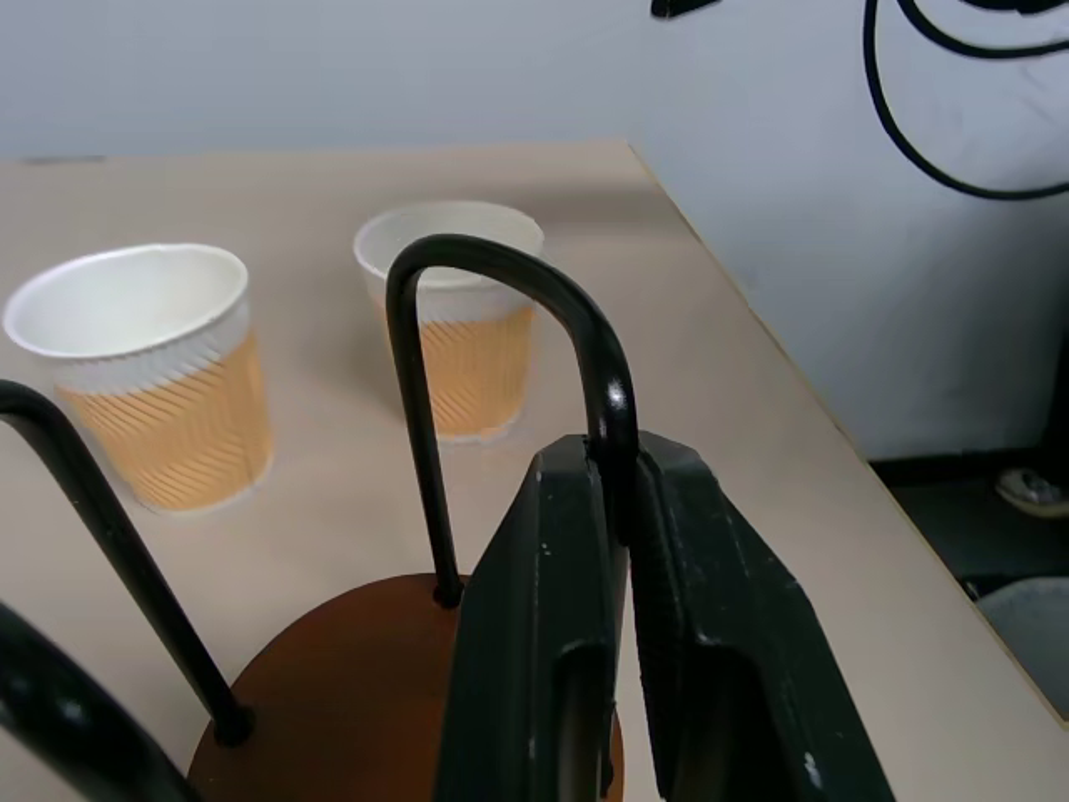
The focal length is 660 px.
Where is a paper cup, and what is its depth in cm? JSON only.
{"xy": [169, 408], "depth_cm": 22.0}
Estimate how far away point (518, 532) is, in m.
0.070
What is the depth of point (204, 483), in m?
0.248
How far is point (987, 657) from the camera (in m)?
0.211
